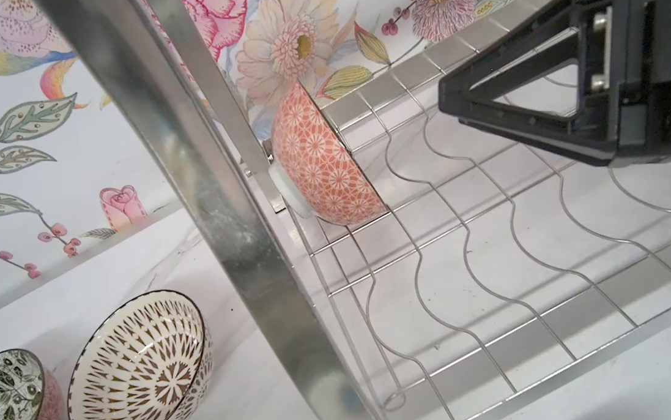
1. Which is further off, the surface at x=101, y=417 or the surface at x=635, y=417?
The more distant is the surface at x=101, y=417.
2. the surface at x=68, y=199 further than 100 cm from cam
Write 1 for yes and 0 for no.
0
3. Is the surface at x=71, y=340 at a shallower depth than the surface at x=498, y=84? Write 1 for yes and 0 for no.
0
